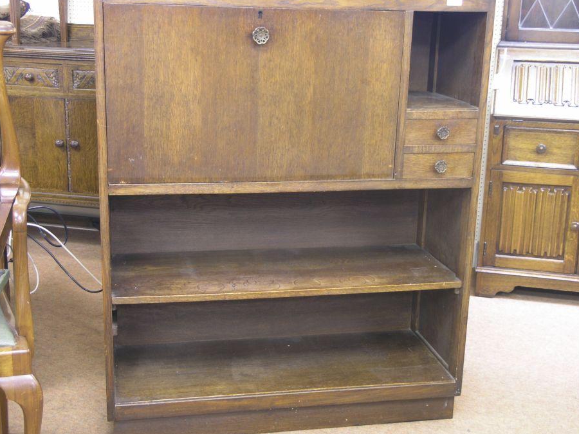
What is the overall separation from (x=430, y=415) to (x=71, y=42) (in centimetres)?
288

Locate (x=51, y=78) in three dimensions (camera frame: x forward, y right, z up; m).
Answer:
(3.70, -1.19, 0.69)

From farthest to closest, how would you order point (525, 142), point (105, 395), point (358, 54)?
point (525, 142)
point (105, 395)
point (358, 54)

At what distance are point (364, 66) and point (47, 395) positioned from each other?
1442 millimetres

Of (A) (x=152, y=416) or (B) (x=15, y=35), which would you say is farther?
(B) (x=15, y=35)

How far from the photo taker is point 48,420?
7.33 ft

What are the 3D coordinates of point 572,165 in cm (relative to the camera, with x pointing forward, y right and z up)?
(315, 121, 22)

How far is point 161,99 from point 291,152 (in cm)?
38

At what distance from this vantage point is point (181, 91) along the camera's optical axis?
6.41ft

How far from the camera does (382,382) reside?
2254mm

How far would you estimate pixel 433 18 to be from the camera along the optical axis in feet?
7.91

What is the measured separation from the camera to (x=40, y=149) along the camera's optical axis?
3.81m

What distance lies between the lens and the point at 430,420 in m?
2.33

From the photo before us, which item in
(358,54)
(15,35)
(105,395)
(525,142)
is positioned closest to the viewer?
(358,54)

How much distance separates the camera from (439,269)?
2.32m

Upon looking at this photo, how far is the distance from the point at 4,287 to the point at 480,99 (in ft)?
4.54

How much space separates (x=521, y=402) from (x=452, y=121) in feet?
3.27

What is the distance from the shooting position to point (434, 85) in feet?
8.01

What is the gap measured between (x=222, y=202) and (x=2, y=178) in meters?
0.78

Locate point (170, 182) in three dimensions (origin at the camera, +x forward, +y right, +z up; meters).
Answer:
(2.00, -0.32, 0.09)

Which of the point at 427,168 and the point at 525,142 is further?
the point at 525,142

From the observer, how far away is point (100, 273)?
3469 millimetres

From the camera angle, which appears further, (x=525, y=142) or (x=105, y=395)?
(x=525, y=142)
